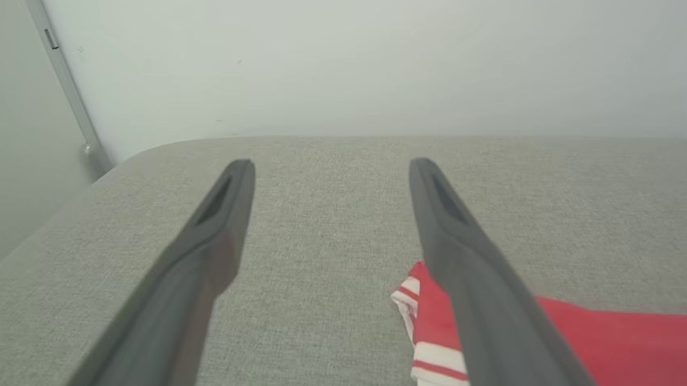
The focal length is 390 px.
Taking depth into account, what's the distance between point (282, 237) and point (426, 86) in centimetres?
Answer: about 40.7 centimetres
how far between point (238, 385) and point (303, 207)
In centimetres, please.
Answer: about 15.8 centimetres
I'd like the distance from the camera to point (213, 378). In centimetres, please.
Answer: about 23.4 centimetres
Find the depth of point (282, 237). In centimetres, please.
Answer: about 32.1 centimetres
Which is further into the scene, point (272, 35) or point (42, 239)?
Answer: point (272, 35)
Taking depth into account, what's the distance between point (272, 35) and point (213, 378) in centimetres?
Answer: about 52.7 centimetres
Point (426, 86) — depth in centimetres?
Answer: about 62.0 centimetres
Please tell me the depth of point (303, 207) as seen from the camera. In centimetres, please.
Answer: about 35.5 centimetres
